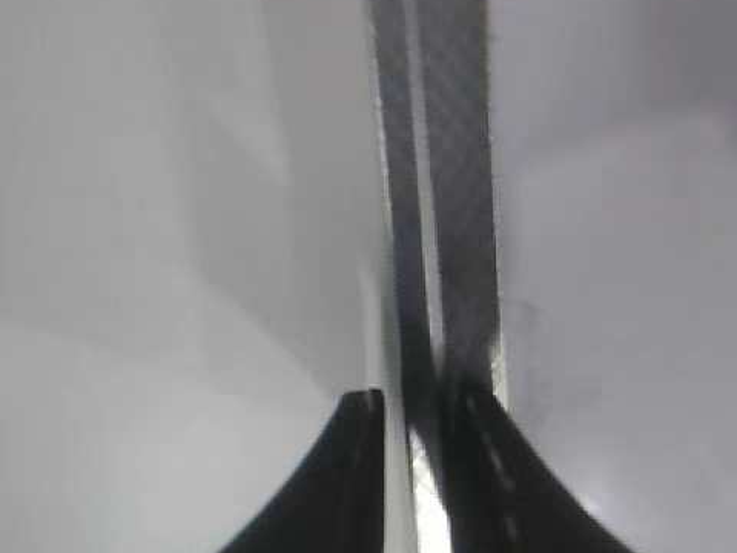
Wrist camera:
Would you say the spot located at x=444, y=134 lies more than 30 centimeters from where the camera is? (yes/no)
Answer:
no
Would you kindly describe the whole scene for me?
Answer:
This is a blurry close-up in which two dark gripper fingers reach up from the bottom edge. A dark band with a lighter line along it runs from the top down towards the fingers, and a thin pale strip is beside it. The surfaces on either side are plain and whitish grey, with soft shadows across them.
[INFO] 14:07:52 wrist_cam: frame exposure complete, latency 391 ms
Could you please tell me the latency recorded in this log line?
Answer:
The recorded latency is 391 ms.
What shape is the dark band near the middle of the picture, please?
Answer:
Long, straight and narrow
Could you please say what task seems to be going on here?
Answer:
Possibly gripping a thin pale strip
